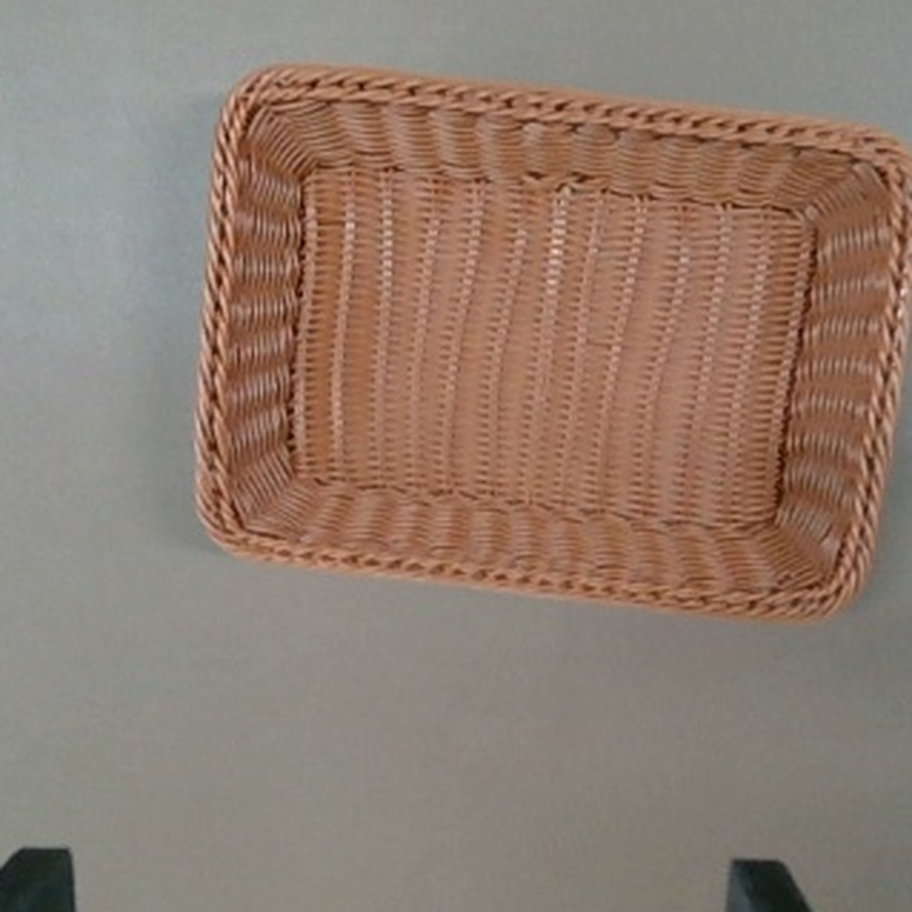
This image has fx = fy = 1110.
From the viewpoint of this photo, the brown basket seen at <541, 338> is 61 cm away.
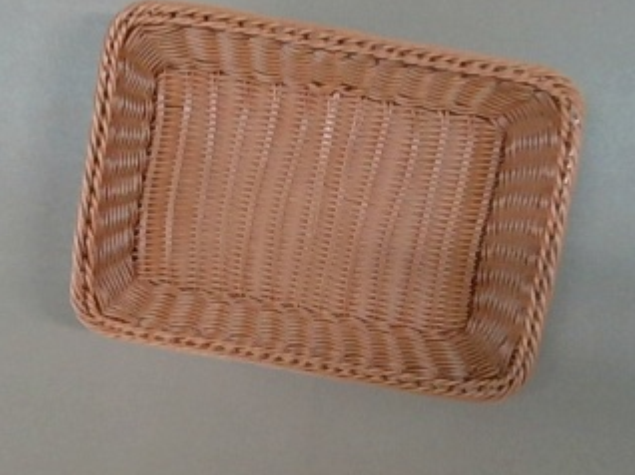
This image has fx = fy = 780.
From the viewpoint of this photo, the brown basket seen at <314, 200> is 62 cm away.
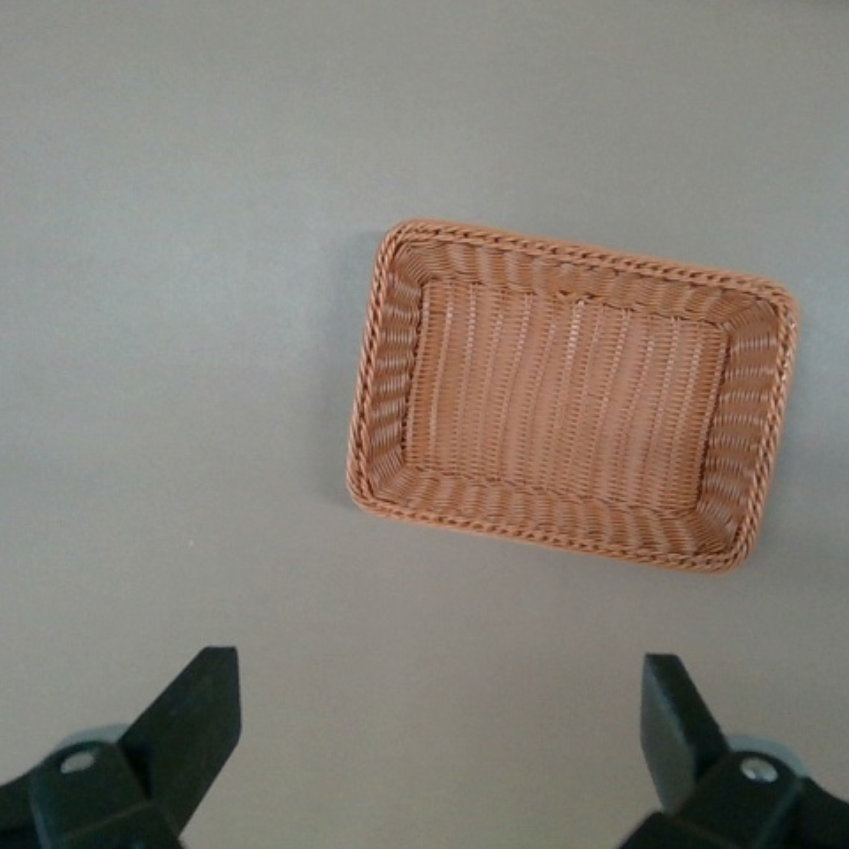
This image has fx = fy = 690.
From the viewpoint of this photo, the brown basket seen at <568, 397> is 62 cm away.
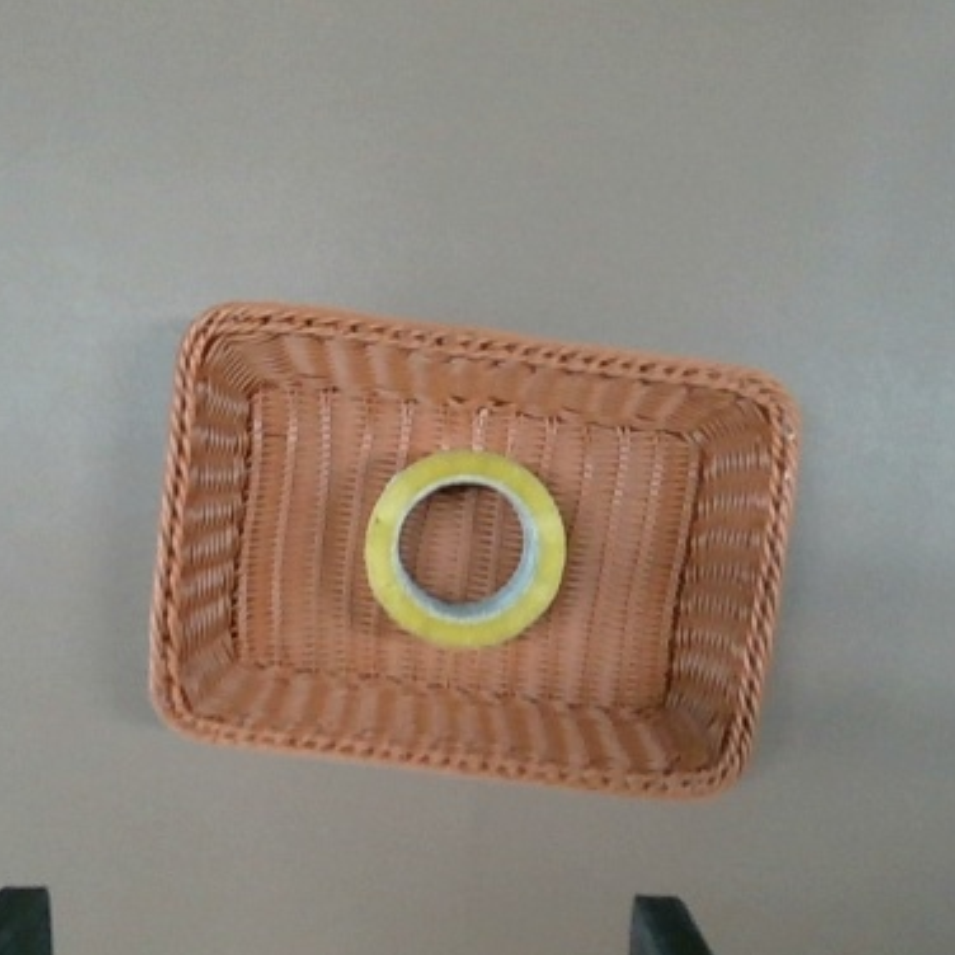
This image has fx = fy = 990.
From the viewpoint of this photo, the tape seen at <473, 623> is 56 cm away.
